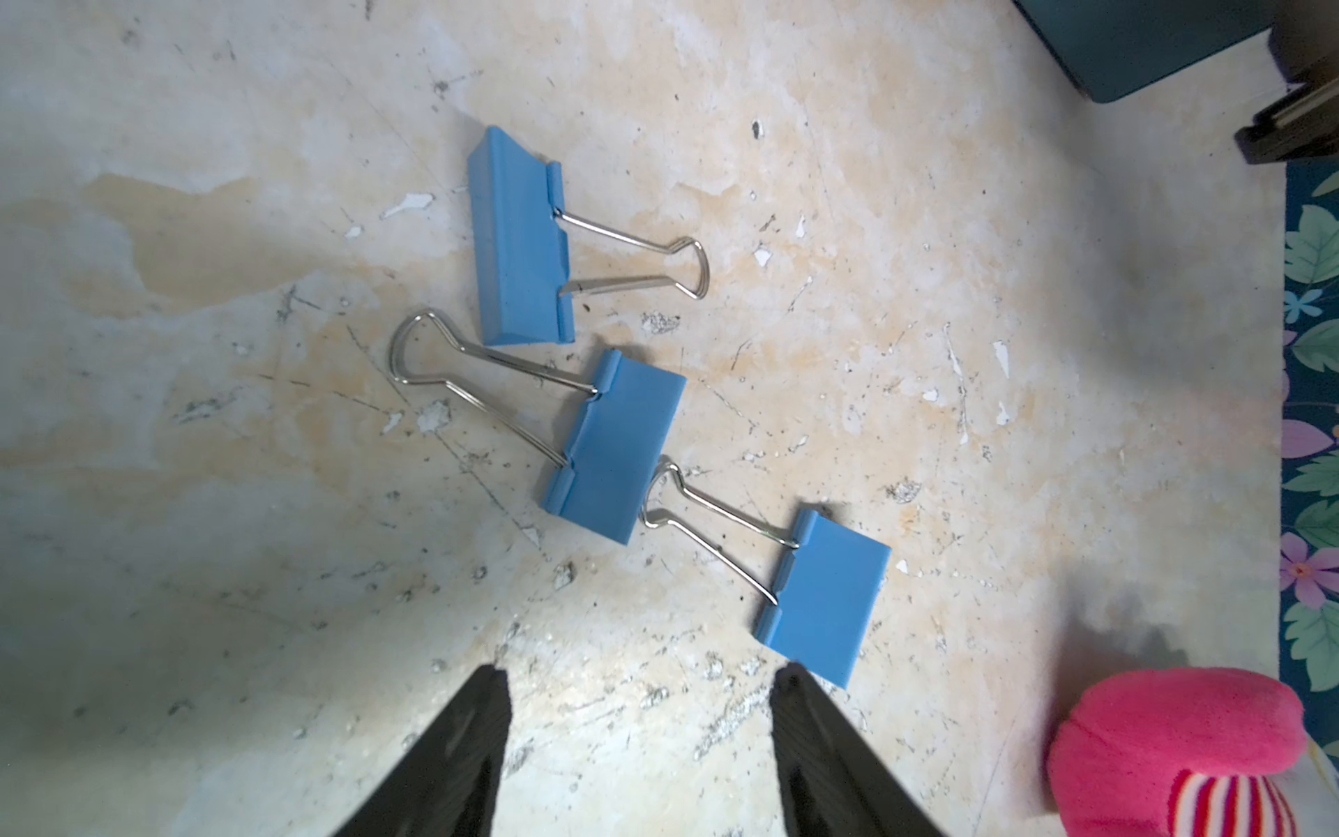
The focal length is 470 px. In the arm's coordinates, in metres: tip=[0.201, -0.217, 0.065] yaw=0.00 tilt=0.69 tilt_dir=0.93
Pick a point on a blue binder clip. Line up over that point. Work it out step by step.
Blue binder clip: pixel (607, 460)
Where the gripper would land: (569, 606)
Offset right in the image ~ 0.008 m
Offset up in the image ~ 0.043 m
Image right, in the arm's axes = (cos(yaw), sin(yaw)) = (cos(0.00), sin(0.00)) = (1.000, 0.000)
Image up, in the arm's axes = (-sin(yaw), cos(yaw)) = (0.000, 1.000)
Move = offset right * image right + offset up * image up = 0.008 * (1.000, 0.000) + 0.043 * (0.000, 1.000) = (0.008, 0.043) m
Target = tip + move = (0.201, -0.217) + (0.008, 0.043) = (0.209, -0.174) m
Distance to move = sqrt(0.008**2 + 0.043**2) = 0.044 m
Lined up before the move (within 0.02 m)? 0.044 >= 0.02, so no
